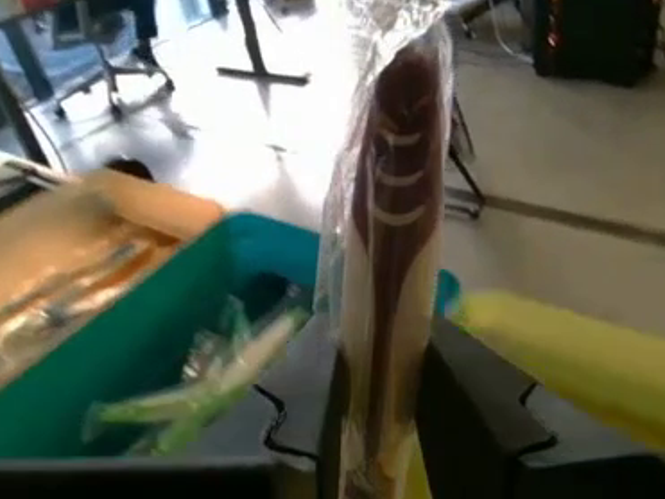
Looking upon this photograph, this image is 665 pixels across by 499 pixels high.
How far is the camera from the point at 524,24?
2.812 metres

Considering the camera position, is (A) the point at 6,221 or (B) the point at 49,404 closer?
(B) the point at 49,404

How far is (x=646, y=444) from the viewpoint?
10.78 inches

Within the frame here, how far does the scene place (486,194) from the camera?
6.509 feet

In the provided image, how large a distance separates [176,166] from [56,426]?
2.313 meters

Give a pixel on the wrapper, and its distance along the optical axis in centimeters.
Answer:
(373, 381), 8.7 centimeters

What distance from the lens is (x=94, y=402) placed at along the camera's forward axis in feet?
1.133

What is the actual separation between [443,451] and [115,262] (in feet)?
1.432

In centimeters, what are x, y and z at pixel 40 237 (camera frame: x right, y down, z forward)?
(-25.1, -1.0, 49.3)

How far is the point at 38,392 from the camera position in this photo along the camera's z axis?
321 millimetres

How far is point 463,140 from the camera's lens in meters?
1.889

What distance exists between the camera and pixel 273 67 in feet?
10.704

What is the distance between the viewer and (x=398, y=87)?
71 millimetres

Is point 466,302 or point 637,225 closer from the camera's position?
point 466,302

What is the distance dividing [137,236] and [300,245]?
0.200 metres

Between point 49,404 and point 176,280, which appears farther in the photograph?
point 176,280

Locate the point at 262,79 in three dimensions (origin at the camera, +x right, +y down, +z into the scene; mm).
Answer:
(-392, -948, 3208)

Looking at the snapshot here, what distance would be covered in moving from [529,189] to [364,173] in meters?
1.999
